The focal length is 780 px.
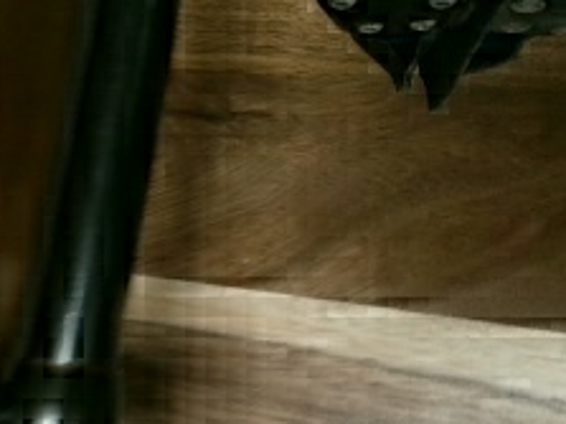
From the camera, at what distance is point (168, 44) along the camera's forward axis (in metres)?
0.209

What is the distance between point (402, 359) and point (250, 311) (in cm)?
5.0

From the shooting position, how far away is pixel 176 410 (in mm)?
247

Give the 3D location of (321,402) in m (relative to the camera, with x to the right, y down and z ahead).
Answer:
(0.012, 0.058, 0.238)

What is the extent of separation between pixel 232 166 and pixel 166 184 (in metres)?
0.024

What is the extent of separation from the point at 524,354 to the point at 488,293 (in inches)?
0.79

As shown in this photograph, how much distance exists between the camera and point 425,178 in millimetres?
248

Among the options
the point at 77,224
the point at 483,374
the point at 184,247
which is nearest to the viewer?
the point at 77,224

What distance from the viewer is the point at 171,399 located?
0.814ft

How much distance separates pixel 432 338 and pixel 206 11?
138 mm

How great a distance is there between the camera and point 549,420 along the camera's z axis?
22.4 centimetres

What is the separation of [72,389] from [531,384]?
0.129 metres

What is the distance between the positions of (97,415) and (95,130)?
0.229 ft

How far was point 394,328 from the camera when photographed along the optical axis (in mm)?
239

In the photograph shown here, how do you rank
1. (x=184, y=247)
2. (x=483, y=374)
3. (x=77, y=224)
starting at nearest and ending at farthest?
(x=77, y=224) → (x=483, y=374) → (x=184, y=247)

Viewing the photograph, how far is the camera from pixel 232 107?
0.269 m

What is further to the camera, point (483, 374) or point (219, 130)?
point (219, 130)

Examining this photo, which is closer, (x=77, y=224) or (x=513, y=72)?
(x=77, y=224)

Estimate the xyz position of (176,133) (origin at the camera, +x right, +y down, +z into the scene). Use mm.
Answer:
(-37, -27, 271)

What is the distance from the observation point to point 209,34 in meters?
0.277

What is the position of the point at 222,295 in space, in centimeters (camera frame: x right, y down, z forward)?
(-2.0, 2.7, 25.3)

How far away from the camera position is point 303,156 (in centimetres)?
25.9

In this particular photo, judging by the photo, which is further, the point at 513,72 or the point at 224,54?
the point at 224,54
